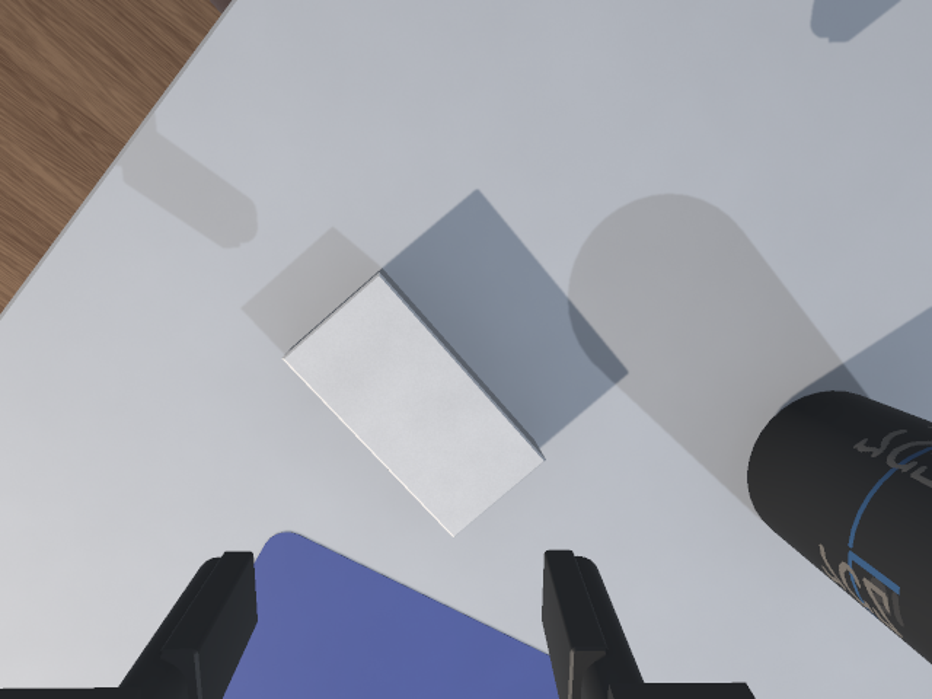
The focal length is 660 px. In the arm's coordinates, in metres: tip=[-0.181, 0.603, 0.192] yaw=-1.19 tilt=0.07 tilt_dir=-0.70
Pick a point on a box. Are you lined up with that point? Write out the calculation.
Box: at (415, 404)
Spot straight below the gripper: (403, 442)
Offset right in the picture ≈ 0.004 m
Offset up in the picture ≈ 0.015 m
Picture right, in the arm's axes = (cos(yaw), sin(yaw)) = (cos(-1.19), sin(-1.19)) = (0.372, -0.928)
Picture up, in the arm's axes = (-sin(yaw), cos(yaw)) = (0.928, 0.372)
Move = offset right * picture right + offset up * picture up = 0.004 * (0.372, -0.928) + 0.015 * (0.928, 0.372) = (0.015, 0.002) m
Goal = tip + move = (-0.181, 0.603) + (0.015, 0.002) = (-0.166, 0.605) m
Length of the move = sqrt(0.015^2 + 0.002^2) = 0.015 m
Lined up (within 0.02 m)? 0.015 < 0.02, so yes
